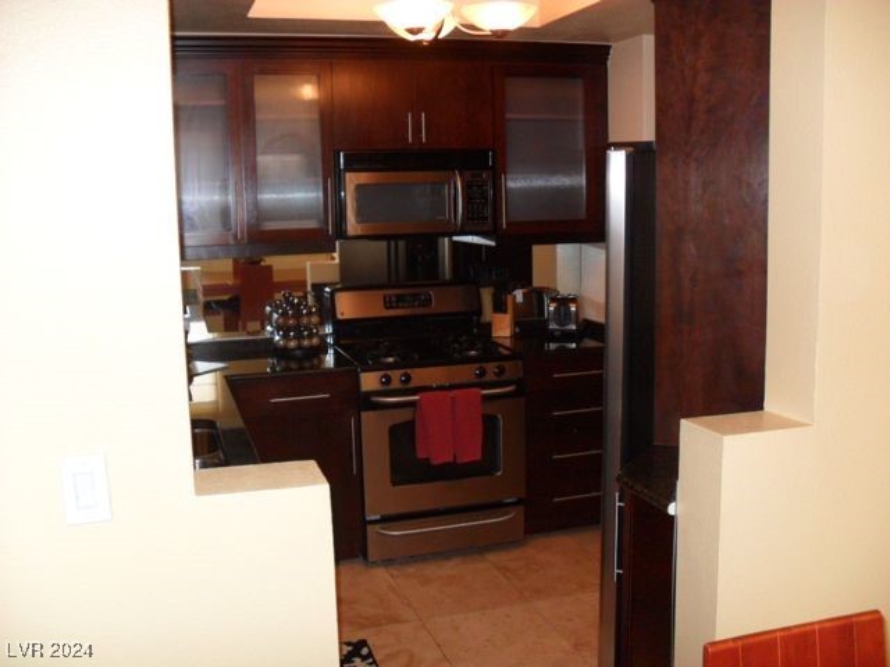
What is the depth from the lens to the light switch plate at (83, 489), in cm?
149.9
